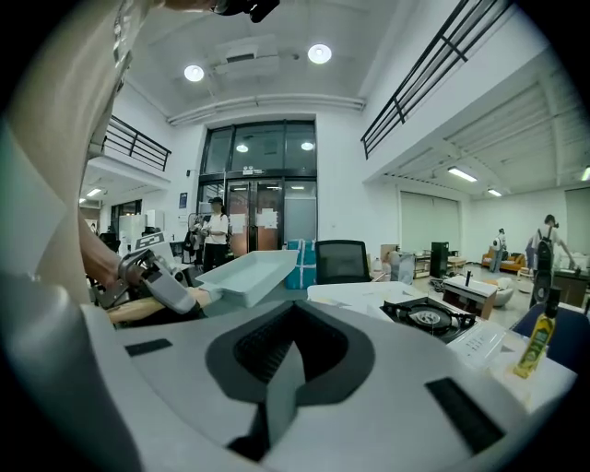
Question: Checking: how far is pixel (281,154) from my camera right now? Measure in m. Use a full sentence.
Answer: Looking through the camera, pixel (281,154) is about 3.680 meters away.

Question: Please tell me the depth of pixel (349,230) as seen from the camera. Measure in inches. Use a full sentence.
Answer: Pixel (349,230) appears at a camera distance of 135.7 inches.

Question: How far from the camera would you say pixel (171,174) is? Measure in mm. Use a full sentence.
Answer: Pixel (171,174) has a depth from the camera of 3356 millimeters.

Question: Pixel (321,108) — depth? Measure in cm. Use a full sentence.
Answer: The estimated depth of pixel (321,108) from the camera is 334.6 centimeters.

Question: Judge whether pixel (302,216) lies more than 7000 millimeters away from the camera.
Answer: No.

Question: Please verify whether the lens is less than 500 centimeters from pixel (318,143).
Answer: Yes.

